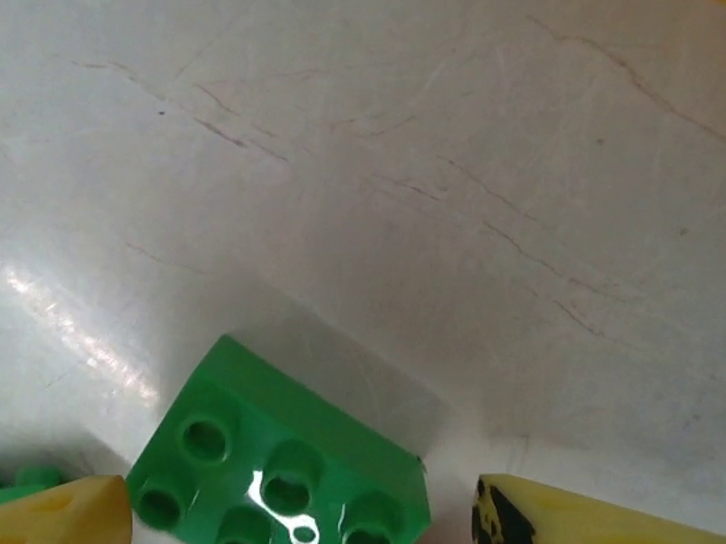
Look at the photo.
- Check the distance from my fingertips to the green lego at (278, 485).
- Roughly 0.5 cm.
